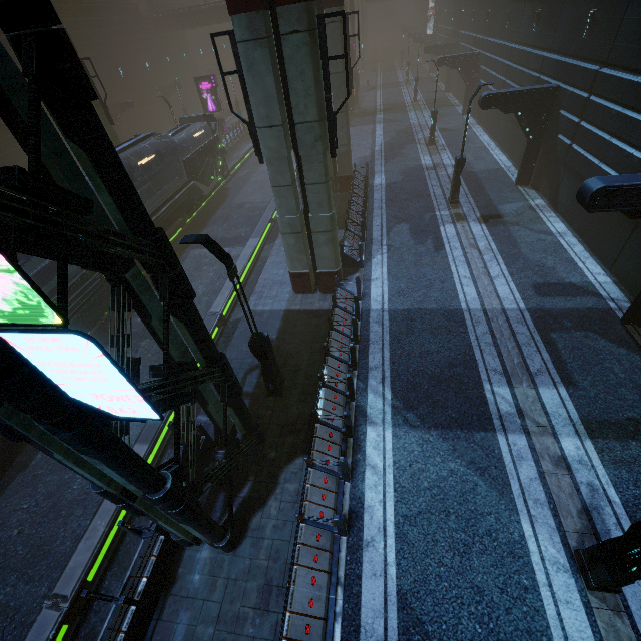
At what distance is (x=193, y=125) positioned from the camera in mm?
24531

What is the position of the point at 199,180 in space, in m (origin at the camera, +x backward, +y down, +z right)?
(-22.97, -10.01, -8.65)

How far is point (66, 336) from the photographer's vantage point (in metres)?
2.53

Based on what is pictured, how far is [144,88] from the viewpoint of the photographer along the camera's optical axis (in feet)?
139

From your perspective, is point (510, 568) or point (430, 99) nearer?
point (510, 568)

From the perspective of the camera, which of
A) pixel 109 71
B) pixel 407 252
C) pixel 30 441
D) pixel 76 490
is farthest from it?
pixel 109 71

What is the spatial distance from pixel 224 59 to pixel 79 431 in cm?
8222

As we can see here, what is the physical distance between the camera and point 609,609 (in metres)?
6.07

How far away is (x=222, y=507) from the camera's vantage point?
8242 mm

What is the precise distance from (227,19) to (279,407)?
55.0 metres

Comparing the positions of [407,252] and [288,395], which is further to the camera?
[407,252]

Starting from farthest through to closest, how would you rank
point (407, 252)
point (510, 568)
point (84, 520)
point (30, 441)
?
point (407, 252)
point (84, 520)
point (510, 568)
point (30, 441)

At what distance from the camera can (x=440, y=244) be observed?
15805 mm

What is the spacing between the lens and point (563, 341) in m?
10.7

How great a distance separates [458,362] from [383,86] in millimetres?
54844

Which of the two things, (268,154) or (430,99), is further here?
(430,99)

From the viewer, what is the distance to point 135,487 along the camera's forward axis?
4871 millimetres

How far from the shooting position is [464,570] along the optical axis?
22.1ft

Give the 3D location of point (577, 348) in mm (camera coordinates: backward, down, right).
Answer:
(-10430, 896, 8360)

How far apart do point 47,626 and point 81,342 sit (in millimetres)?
9200

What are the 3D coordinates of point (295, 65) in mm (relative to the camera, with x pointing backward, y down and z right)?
(-8688, -6909, -665)

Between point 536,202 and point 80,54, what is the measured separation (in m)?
45.1

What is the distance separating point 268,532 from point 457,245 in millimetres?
14156
